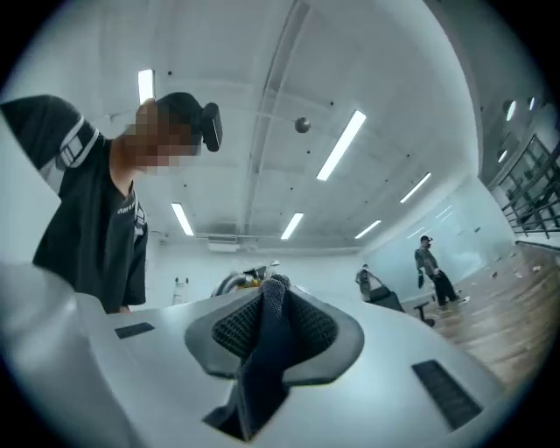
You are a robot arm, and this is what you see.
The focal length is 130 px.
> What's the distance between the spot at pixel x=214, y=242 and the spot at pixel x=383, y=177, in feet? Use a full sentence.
The distance from the spot at pixel x=214, y=242 to the spot at pixel x=383, y=177 is 18.5ft.
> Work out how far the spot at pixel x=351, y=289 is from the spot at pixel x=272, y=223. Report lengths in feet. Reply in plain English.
Straight-line distance, the spot at pixel x=351, y=289 to the spot at pixel x=272, y=223: 13.5ft.
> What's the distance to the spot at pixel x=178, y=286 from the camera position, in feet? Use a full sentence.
In this image, the depth of the spot at pixel x=178, y=286 is roughly 10.9ft.
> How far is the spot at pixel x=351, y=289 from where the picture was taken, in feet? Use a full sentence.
The spot at pixel x=351, y=289 has a depth from the camera of 15.1ft.
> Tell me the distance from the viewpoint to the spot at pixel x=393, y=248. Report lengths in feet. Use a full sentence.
The z-distance from the camera to the spot at pixel x=393, y=248 is 13.4ft.
